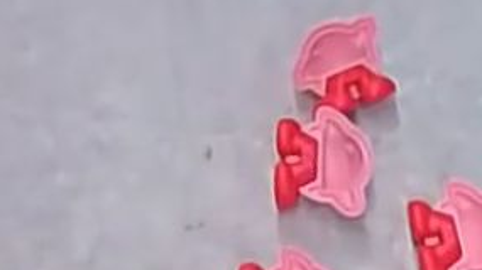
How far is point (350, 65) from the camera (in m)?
0.406
